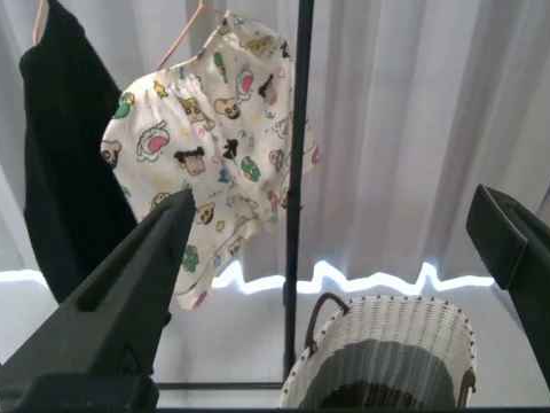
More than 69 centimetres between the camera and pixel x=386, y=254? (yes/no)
Yes
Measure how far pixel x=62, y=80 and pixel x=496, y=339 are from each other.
152.6 centimetres
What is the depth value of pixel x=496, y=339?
130.8 centimetres
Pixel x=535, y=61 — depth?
97.1 centimetres
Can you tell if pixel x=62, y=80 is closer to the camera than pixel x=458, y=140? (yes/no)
Yes
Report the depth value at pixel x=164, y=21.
96.4 centimetres
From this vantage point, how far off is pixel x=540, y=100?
103.9 centimetres
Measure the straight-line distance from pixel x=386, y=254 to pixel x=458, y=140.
49.6 centimetres
